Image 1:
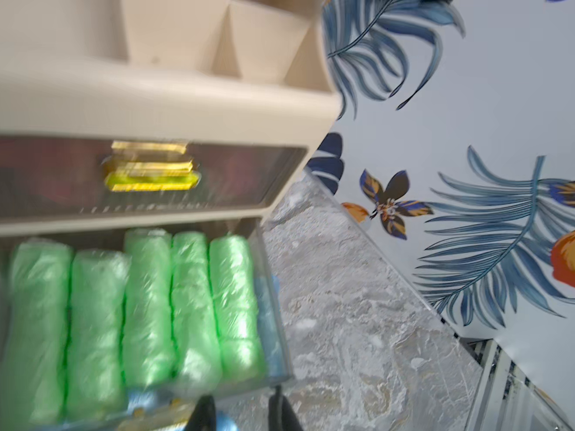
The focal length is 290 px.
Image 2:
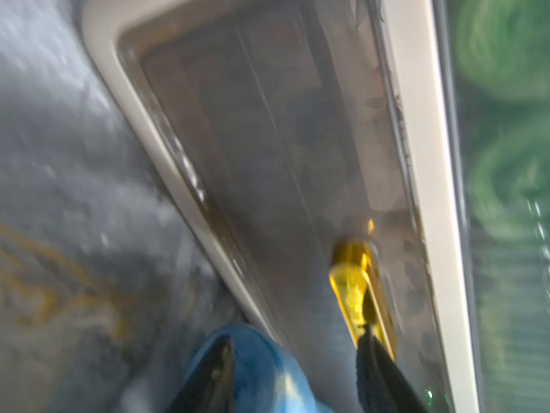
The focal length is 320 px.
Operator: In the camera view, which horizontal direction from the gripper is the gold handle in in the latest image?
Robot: Right
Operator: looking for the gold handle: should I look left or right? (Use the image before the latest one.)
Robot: Left
